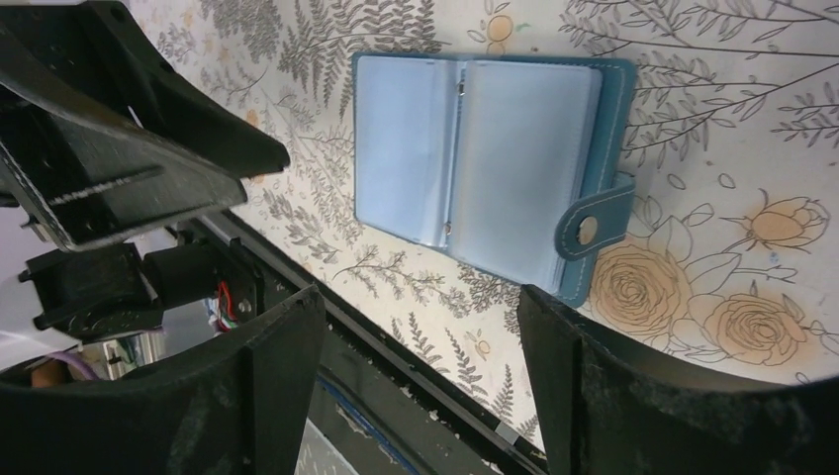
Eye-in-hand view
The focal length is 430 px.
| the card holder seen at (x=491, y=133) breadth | 0.098 m |
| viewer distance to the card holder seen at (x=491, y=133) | 0.194 m |
